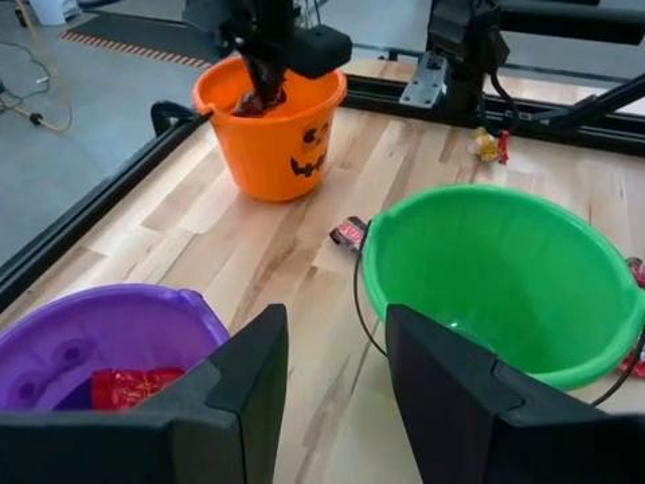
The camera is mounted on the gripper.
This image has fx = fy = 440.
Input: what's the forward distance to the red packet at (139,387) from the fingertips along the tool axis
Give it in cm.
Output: 17.3 cm
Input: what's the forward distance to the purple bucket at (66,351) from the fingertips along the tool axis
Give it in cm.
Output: 15.3 cm
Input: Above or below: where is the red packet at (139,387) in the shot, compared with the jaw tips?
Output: Below
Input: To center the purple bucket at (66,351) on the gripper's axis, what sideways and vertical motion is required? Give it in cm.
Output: Left 16.7 cm; down 11.1 cm
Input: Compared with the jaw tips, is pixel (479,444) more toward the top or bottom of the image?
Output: Bottom
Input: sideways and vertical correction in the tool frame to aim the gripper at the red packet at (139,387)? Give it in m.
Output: Left 0.130 m; down 0.156 m
